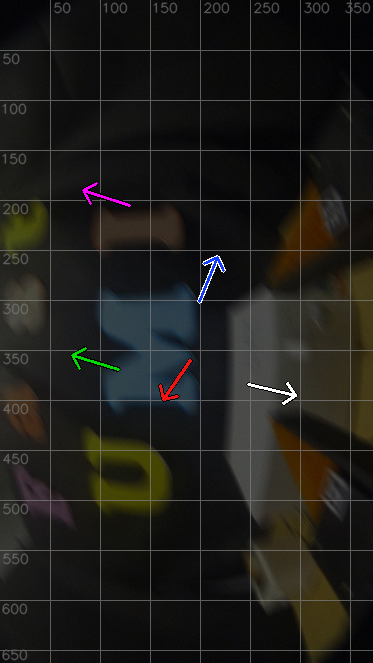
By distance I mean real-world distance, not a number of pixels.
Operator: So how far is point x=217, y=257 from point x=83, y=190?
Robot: about 56.9 cm
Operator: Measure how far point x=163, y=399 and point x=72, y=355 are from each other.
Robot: about 35.4 cm
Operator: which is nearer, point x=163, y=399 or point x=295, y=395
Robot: point x=295, y=395
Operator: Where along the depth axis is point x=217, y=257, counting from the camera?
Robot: about 71.2 cm
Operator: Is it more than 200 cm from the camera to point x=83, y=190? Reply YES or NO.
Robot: NO
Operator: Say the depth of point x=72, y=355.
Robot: about 70.9 cm
